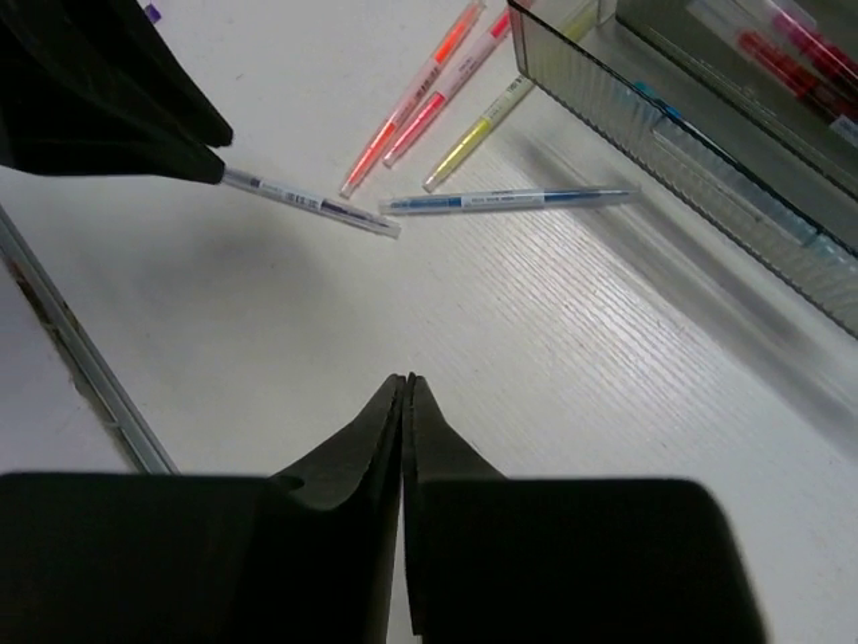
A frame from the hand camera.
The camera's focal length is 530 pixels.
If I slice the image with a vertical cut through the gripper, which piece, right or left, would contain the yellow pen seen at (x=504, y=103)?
Right
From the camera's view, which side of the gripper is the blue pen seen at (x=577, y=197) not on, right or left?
Left
